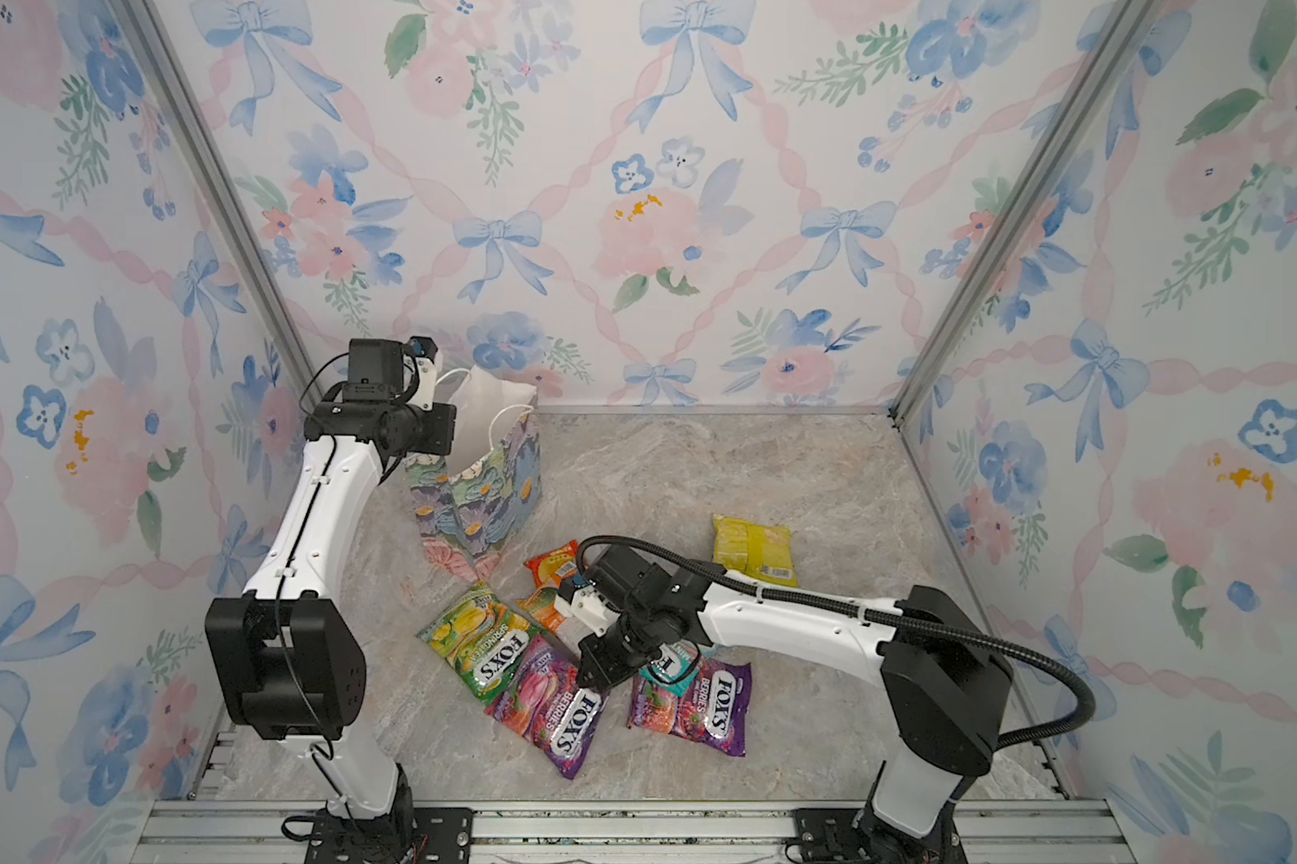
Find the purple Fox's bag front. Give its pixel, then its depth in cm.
(714, 707), 83.2 cm
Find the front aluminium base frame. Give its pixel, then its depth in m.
(535, 863), 0.746 m
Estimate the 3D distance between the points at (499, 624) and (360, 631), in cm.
22.0
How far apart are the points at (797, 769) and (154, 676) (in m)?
0.847
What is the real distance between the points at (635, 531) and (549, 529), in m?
0.149
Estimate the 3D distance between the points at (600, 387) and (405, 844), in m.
0.842
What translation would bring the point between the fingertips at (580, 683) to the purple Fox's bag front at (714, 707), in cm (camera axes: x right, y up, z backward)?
18.4, -3.9, -1.7
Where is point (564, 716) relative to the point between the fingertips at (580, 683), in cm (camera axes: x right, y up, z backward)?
-2.0, -4.0, 1.2
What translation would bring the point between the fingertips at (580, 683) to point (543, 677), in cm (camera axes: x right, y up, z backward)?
-5.0, 0.5, -0.7
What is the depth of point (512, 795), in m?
0.791
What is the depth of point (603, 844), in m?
0.762
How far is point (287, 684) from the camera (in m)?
0.480
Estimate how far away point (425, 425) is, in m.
0.753
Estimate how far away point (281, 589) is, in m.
0.468
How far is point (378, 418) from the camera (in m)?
0.606
